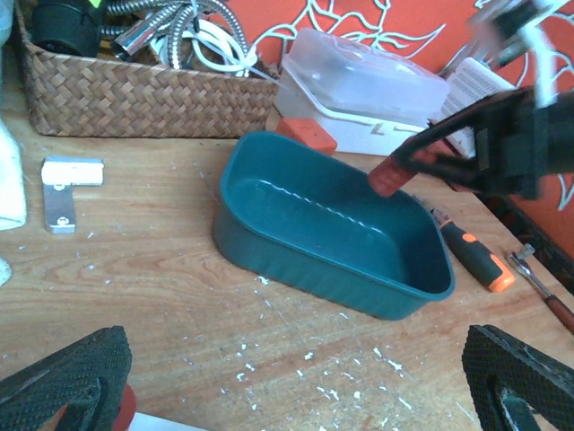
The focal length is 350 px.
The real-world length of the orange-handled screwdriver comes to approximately 0.14m.
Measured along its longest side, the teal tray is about 0.24m.
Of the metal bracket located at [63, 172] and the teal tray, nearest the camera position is the metal bracket.
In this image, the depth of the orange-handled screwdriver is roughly 0.46m.
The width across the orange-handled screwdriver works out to 0.04m.
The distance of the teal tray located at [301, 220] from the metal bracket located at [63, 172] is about 0.24m.
